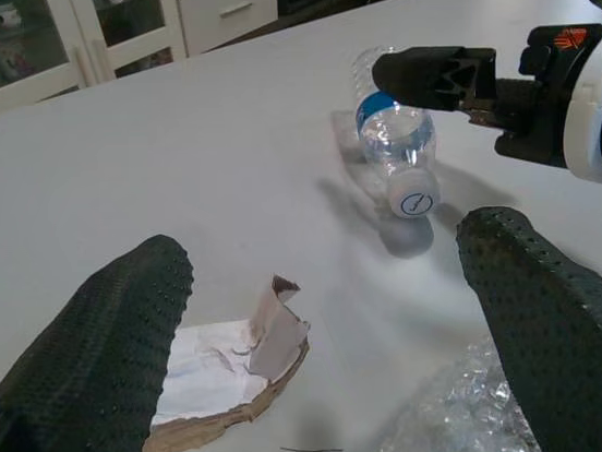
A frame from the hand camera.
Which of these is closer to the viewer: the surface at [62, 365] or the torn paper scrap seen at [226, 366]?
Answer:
the surface at [62, 365]
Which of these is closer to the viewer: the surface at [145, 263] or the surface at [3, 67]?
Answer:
the surface at [145, 263]
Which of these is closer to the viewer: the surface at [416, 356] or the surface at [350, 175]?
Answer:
the surface at [416, 356]
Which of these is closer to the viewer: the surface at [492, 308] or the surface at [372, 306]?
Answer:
the surface at [492, 308]
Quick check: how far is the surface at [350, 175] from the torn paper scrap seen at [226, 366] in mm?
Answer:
178 mm
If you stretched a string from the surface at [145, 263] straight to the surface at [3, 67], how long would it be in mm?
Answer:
1150 mm
